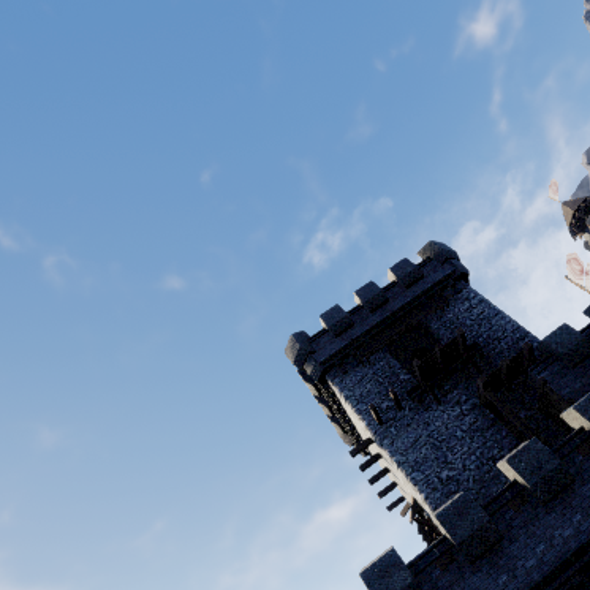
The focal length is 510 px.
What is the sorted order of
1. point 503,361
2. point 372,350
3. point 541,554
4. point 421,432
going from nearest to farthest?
point 541,554, point 503,361, point 421,432, point 372,350

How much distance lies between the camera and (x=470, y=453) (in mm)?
21517

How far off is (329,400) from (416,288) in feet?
27.7

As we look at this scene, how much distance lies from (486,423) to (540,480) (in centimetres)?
784

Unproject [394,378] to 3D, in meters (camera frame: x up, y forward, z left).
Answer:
(-4.48, 25.94, -5.41)

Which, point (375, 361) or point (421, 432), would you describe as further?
point (375, 361)

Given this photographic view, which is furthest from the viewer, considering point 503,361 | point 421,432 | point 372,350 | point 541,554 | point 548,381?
point 372,350

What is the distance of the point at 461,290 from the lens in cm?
2815

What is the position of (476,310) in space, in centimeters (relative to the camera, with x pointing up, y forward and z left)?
(-90, 2692, -1019)

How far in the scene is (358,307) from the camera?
29.8 meters

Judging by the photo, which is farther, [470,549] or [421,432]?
[421,432]

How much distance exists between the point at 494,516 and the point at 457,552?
1.67 metres

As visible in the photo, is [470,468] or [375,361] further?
[375,361]

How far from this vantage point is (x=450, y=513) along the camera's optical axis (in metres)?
14.9

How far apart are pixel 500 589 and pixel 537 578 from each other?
1128 millimetres

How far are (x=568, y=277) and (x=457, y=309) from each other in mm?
24047

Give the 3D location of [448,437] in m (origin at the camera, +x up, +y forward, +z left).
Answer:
(-6.75, 22.48, -7.35)

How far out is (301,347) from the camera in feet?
94.2

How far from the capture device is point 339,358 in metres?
27.9

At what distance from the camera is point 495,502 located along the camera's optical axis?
15.1 metres

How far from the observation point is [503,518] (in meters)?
14.6

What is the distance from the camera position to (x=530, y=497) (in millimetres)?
14665

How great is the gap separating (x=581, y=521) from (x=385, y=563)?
6238mm
